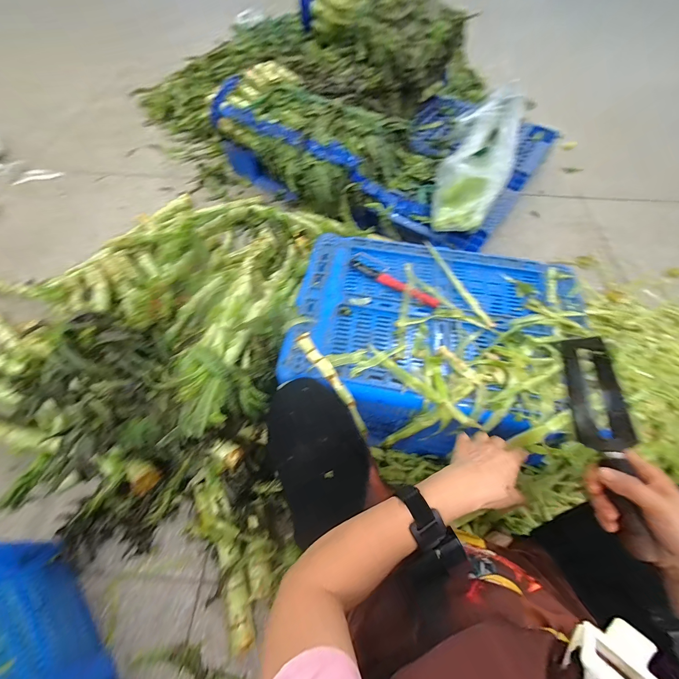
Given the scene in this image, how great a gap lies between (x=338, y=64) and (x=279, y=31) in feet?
3.54

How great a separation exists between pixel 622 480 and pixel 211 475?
0.75m

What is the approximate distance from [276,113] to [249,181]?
1.069 feet

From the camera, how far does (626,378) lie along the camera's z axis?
2.425 ft

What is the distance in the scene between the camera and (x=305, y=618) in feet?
0.84

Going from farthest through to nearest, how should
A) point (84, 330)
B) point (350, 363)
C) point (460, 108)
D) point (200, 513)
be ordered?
point (460, 108), point (200, 513), point (84, 330), point (350, 363)

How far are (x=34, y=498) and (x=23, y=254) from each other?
1.00m

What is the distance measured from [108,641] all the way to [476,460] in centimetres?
83.9

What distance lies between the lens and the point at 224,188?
1.38 meters

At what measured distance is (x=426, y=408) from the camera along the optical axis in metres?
0.51

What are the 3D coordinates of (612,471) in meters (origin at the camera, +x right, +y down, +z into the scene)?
(0.306, 0.147, 0.330)

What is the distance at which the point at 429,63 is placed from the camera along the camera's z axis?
48.95 inches

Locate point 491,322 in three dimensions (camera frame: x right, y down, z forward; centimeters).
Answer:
(30.3, -3.5, 58.8)

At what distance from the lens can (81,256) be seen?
1.11 m

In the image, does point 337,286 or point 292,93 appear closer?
point 337,286

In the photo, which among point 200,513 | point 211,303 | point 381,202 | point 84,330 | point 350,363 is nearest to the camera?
point 350,363

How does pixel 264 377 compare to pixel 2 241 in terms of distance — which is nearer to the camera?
pixel 264 377

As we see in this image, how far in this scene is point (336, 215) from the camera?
1.11 metres

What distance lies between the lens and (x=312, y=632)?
247 mm

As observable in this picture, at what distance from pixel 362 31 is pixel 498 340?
4.951 feet

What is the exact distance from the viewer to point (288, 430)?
464 mm

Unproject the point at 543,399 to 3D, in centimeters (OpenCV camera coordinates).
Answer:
(34.8, 10.2, 50.4)

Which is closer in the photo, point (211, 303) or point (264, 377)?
point (264, 377)
